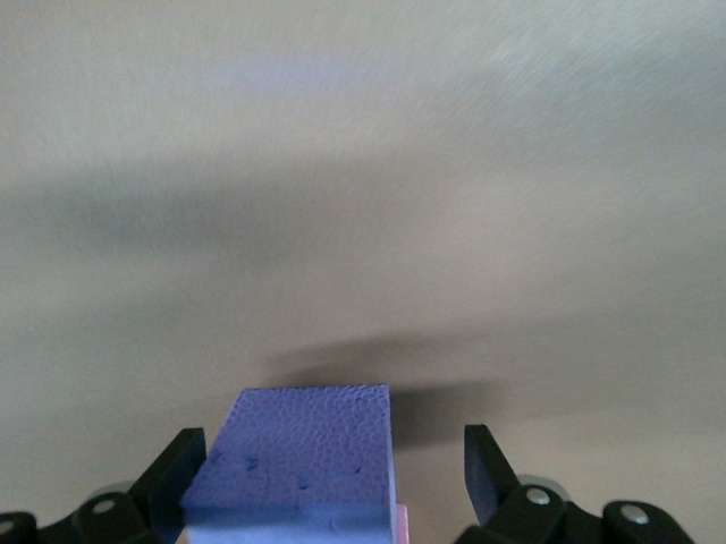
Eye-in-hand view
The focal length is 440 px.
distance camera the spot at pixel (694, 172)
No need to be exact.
14 cm
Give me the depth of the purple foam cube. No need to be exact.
14 cm
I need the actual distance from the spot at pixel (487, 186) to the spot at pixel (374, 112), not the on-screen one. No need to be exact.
4 cm
